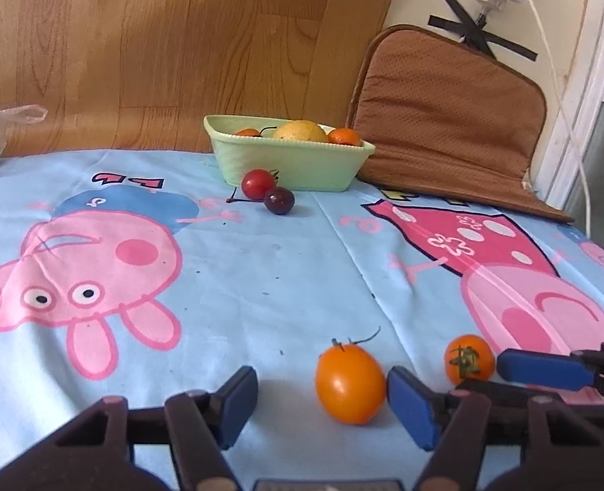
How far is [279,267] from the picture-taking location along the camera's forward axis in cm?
24.9

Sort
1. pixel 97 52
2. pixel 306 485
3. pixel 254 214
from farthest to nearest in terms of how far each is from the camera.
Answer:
pixel 97 52 → pixel 254 214 → pixel 306 485

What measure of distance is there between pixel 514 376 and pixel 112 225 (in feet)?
0.959

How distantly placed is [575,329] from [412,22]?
482 millimetres

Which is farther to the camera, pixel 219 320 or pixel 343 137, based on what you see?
pixel 343 137

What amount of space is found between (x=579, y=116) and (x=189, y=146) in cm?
69.5

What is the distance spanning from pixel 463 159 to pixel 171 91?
47.9 centimetres

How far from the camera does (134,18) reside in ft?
1.334

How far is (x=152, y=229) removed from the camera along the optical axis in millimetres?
269

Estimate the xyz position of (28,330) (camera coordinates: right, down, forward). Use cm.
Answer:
(-14.5, 3.9, 15.6)

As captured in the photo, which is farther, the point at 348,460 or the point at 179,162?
the point at 179,162

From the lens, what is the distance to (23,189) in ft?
1.016

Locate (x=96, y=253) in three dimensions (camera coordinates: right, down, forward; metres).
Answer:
(-0.140, 0.002, 0.231)

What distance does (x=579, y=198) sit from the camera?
589mm

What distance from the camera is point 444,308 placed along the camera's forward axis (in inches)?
9.27

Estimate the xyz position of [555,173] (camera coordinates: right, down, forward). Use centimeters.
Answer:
(49.8, -15.9, 62.3)

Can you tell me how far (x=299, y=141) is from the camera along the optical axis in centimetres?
34.8

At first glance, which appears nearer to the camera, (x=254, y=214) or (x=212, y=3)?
(x=254, y=214)

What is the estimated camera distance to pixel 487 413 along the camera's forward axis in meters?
0.081

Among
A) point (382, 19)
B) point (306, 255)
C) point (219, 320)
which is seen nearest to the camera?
point (219, 320)

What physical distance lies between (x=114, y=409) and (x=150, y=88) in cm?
50.0

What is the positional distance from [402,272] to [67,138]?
48.4 cm

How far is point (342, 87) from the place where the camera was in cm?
53.0
